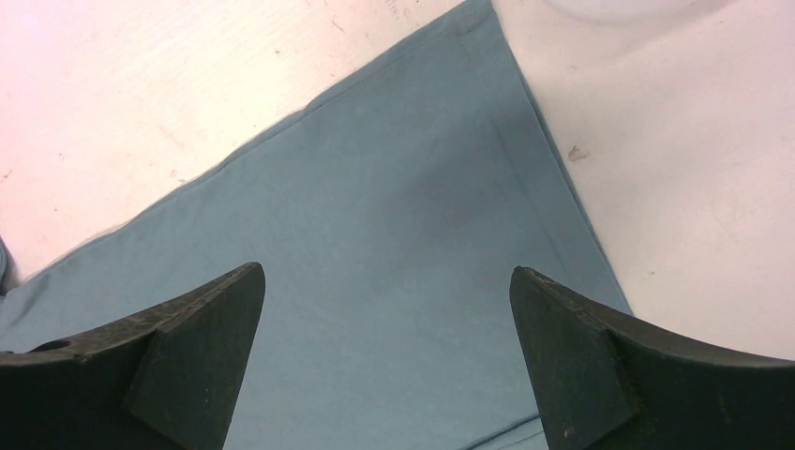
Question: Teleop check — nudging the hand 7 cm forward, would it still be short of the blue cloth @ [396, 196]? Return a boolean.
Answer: true

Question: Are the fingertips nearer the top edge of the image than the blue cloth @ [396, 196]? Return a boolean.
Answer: false

